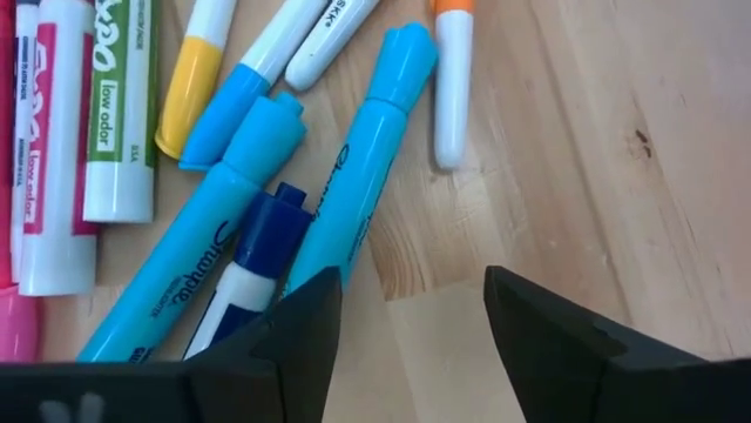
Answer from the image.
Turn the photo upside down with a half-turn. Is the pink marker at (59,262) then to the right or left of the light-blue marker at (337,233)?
right
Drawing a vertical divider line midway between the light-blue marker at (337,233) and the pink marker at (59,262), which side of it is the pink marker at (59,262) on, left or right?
left
